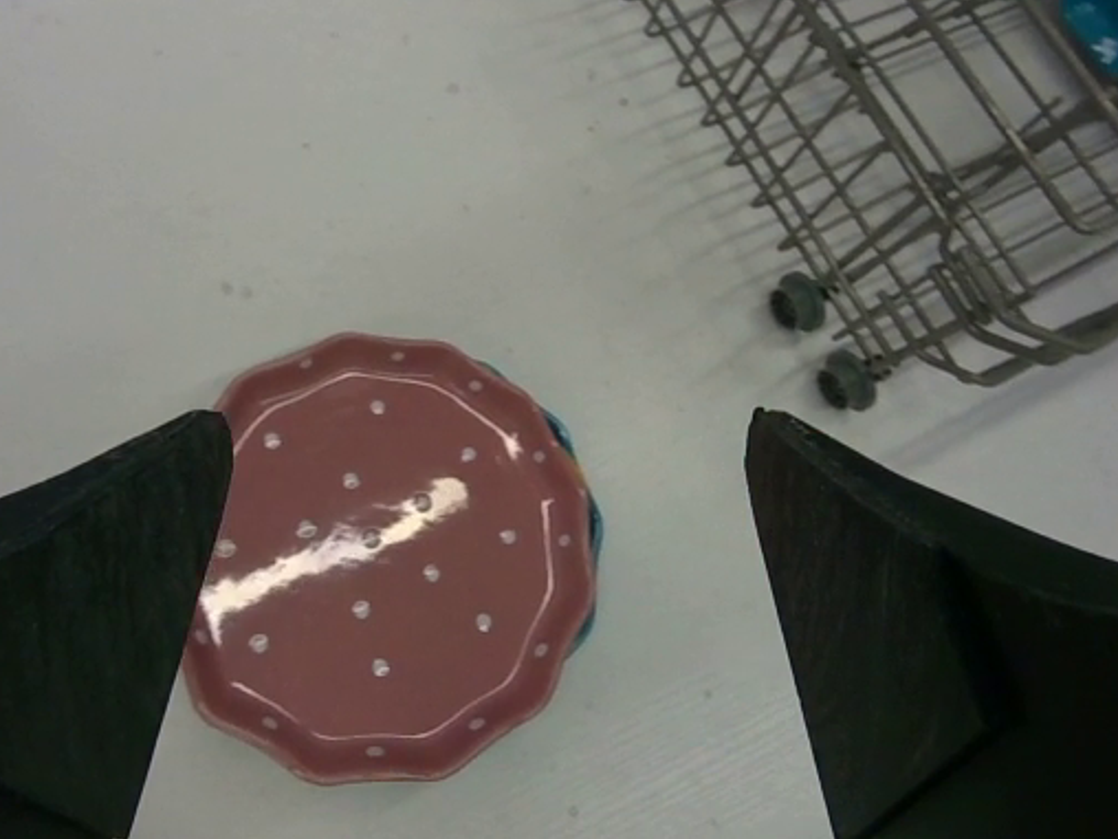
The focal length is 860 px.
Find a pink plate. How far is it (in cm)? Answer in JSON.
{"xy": [386, 556], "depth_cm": 38.1}
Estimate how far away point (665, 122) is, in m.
0.536
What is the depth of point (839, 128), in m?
0.541
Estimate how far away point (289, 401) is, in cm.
39.3
